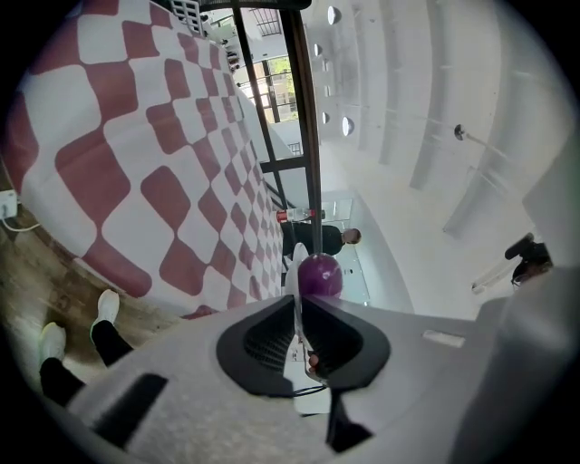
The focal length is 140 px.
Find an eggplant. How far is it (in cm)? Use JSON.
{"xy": [319, 275], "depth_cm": 11.2}
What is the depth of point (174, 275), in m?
0.167
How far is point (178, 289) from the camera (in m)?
0.170
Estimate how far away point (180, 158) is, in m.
0.190
